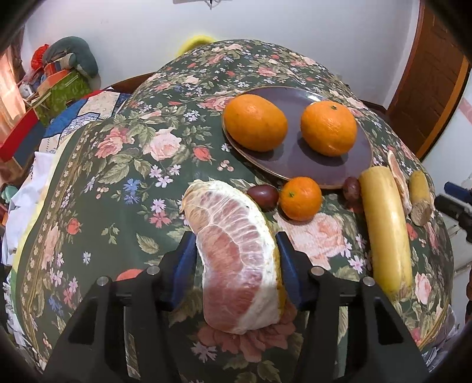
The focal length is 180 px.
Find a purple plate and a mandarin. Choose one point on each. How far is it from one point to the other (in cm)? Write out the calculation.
Purple plate: at (333, 168), depth: about 18.0 cm
Mandarin: at (301, 198), depth: about 12.5 cm
Difference across the image: about 6.8 cm
Depth difference = 18.0 - 12.5 = 5.5 cm
Total distance = sqrt(difference across the image^2 + depth difference^2) = sqrt(6.8^2 + 5.5^2) = 8.7 cm
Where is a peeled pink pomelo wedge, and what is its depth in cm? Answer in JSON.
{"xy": [230, 218], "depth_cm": 11.2}
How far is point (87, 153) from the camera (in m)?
0.18
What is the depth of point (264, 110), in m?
0.15
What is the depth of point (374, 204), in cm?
11.0
